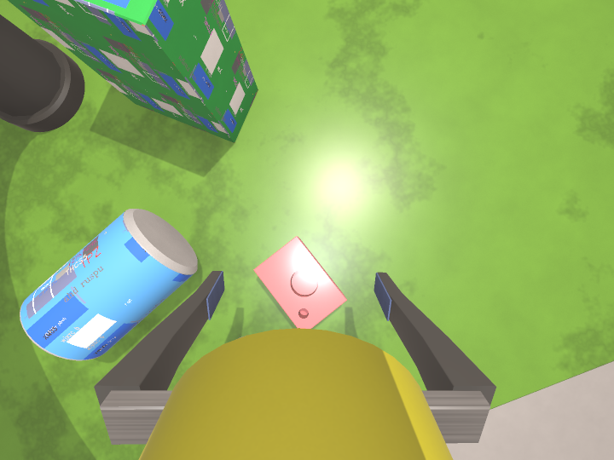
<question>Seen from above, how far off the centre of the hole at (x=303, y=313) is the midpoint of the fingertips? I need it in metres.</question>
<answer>0.033 m.</answer>
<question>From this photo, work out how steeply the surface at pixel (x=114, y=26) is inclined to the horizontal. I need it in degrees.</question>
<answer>90°.</answer>
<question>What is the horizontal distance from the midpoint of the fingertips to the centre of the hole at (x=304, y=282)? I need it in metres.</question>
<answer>0.009 m.</answer>
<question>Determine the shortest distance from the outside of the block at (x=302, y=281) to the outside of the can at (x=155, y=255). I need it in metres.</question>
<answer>0.051 m.</answer>
